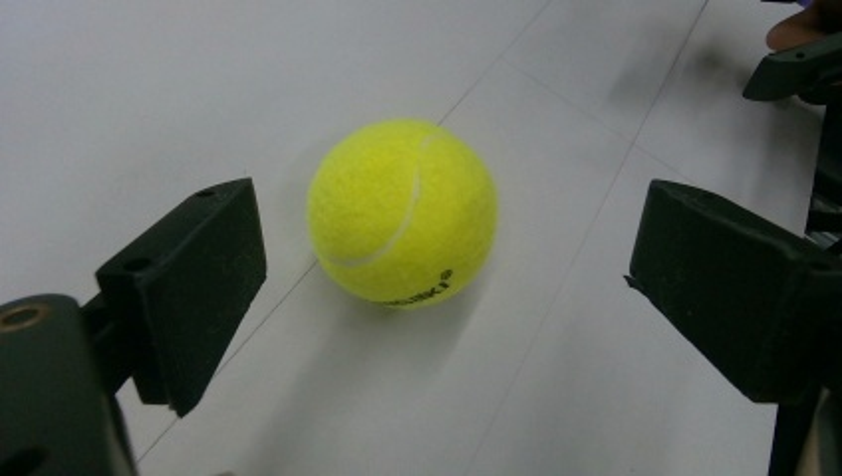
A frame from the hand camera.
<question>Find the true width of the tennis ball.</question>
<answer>The tennis ball measures 60 mm across.</answer>
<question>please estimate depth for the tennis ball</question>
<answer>From where the picture was taken, the tennis ball is about 125 mm away.</answer>
